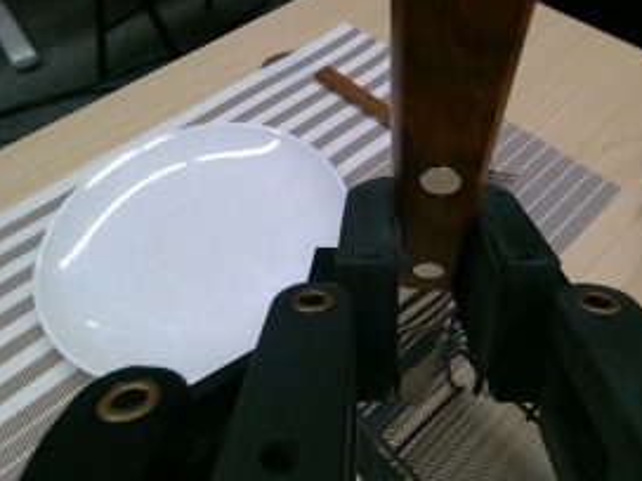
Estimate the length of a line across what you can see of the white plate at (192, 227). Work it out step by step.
Actual size: about 19.5 cm
Opposite edges: (86, 369), (271, 131)
Size in pixels = sqrt((271 - 86)^2 + (369 - 131)^2) = 301 px
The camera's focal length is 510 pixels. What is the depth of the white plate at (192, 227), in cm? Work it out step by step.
Distance from the camera = focal length * actual size / size in pixels = 510 * 19.5 / 301 = 33.0 cm
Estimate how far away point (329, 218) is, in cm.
34.4
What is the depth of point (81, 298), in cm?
31.3
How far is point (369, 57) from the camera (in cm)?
46.8
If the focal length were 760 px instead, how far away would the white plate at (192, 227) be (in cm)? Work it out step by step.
Distance from the camera = focal length * actual size / size in pixels = 760 * 19.5 / 301 = 49.2 cm
